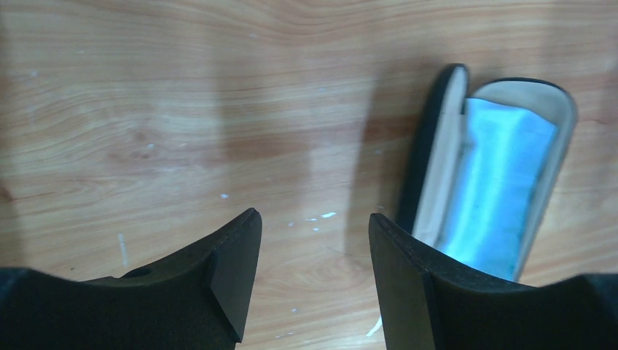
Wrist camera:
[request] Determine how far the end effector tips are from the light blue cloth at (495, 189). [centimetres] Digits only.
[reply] 13.6
